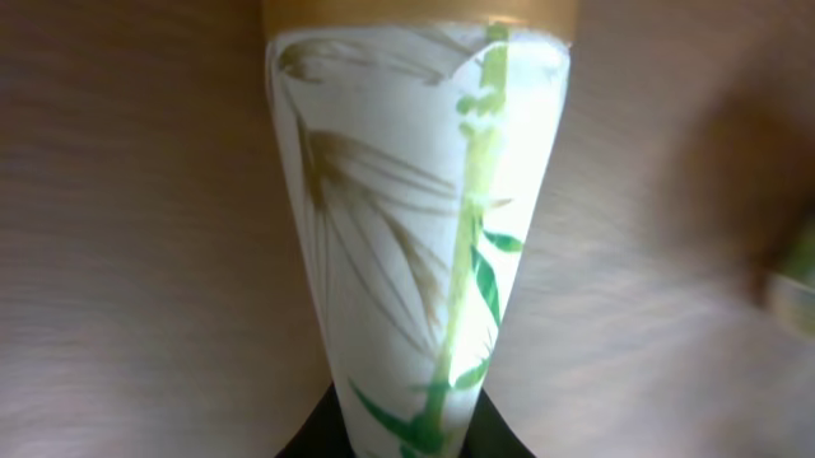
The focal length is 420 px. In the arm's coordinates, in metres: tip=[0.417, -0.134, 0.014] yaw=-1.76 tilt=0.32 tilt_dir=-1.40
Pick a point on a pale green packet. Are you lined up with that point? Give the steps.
Pale green packet: pixel (793, 281)
Going straight down, the gripper lands at: (380, 321)
Error right in the image ~ 0.173 m
Error up in the image ~ -0.011 m (measured in the arm's xy plane; from this camera angle, the point appears above the landing spot)
Image right, in the arm's axes = (cos(yaw), sin(yaw)) = (cos(-1.76), sin(-1.76)) = (-0.188, -0.982)
Image up, in the arm's axes = (-sin(yaw), cos(yaw)) = (0.982, -0.188)
Move = error right * image right + error up * image up = 0.173 * (-0.188, -0.982) + (-0.011) * (0.982, -0.188) = (-0.043, -0.168) m
Target = tip + move = (0.417, -0.134) + (-0.043, -0.168) = (0.374, -0.302) m
Distance to move = sqrt((-0.043)**2 + (-0.168)**2) = 0.173 m
Lined up (within 0.02 m)? 0.173 >= 0.02, so no
